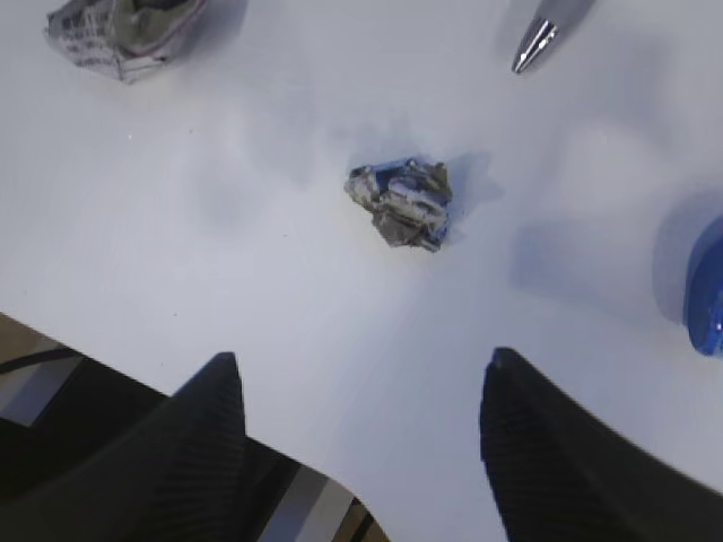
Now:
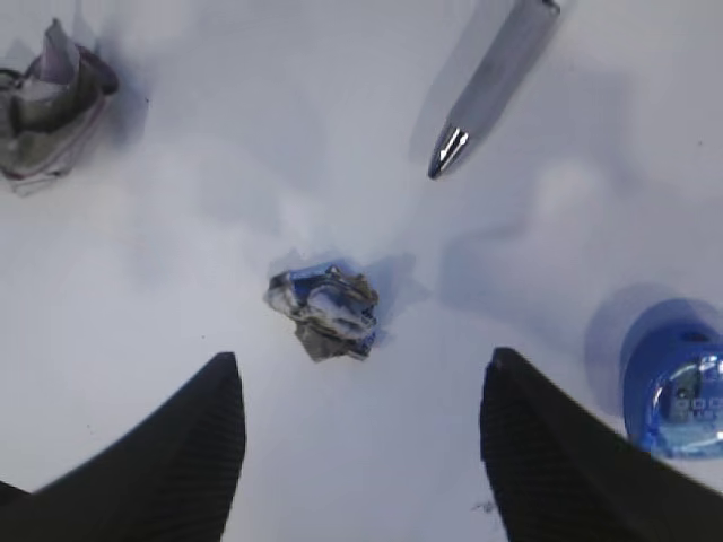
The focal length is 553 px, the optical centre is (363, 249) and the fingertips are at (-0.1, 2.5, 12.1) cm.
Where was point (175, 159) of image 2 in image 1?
[269, 53]
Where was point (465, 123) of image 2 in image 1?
[555, 15]
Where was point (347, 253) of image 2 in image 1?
[425, 149]
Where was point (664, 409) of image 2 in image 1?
out of view
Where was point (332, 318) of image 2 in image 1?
[412, 201]
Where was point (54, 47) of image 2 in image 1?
out of view
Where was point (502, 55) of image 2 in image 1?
out of view
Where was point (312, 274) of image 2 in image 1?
[391, 167]
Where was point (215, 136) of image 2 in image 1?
[308, 29]
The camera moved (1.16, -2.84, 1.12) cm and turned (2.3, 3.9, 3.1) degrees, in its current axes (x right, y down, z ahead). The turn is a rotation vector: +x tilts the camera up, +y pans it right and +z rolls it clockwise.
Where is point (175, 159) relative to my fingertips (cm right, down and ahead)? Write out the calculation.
Same point in image 1: (269, 53)
Lens distortion: small
Corrected for the turn = (269, 53) rotated by (-2.3, -3.9, -3.1) degrees = (221, 81)
Parallax in y = 81 - 159 = -78 px
Pixels from centre = 81 - 249 = -168 px
Depth = (focal length * move down - pixels from centre * move ahead) / parallax = (553 * (-2.84) - (-168) * 1.12) / (-78) = (-1570.52 - (-188.16)) / (-78) = -1382.36 / (-78) = 17.7 cm
Right of the camera = (x - centre x) * depth / focal length = (175 - 363) * 17.7 / 553 = -6.0 cm
Down from the camera = (y - centre y) * depth / focal length = (159 - 249) * 17.7 / 553 = -2.9 cm
Offset = (right, down, depth) - fingertips = (-6.0, -2.9, 17.7) - (-0.1, 2.5, 12.1) = (-5.9, -5.4, 5.6) cm
Between the fingers? no
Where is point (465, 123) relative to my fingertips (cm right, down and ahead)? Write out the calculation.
Same point in image 1: (555, 15)
Lens distortion: small
Corrected for the turn = (555, 15) rotated by (-2.3, -3.9, -3.1) degrees = (499, 36)
Parallax in y = 36 - 123 = -87 px
Pixels from centre = 36 - 249 = -213 px
Depth = (focal length * move down - pixels from centre * move ahead) / parallax = (553 * (-2.84) - (-213) * 1.12) / (-87) = (-1570.52 - (-238.56)) / (-87) = -1331.96 / (-87) = 15.3 cm
Right of the camera = (x - centre x) * depth / focal length = (465 - 363) * 15.3 / 553 = 2.8 cm
Down from the camera = (y - centre y) * depth / focal length = (123 - 249) * 15.3 / 553 = -3.5 cm
Offset = (right, down, depth) - fingertips = (2.8, -3.5, 15.3) - (-0.1, 2.5, 12.1) = (2.9, -6.0, 3.2) cm
Between the fingers? no
